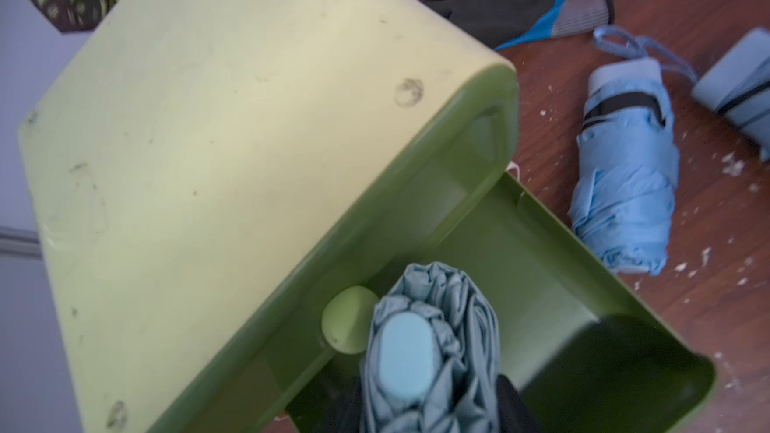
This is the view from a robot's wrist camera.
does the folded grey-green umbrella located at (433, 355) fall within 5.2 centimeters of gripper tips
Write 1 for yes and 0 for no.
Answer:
1
